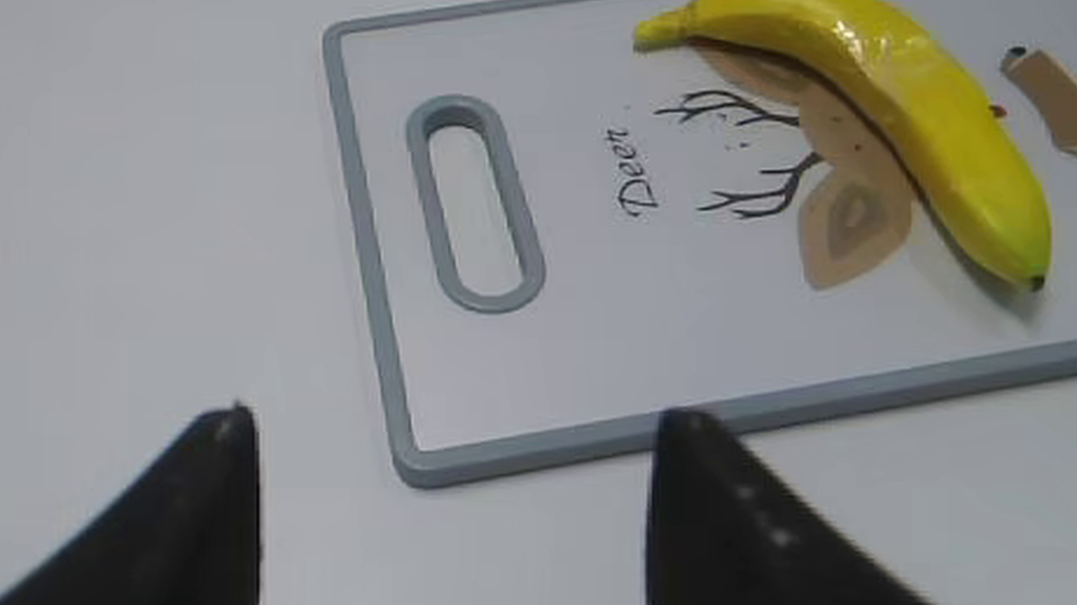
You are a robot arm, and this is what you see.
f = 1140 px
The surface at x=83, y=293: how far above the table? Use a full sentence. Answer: Measured up from the table, the surface at x=83, y=293 is at 0.00 m.
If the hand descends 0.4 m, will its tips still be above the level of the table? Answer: No
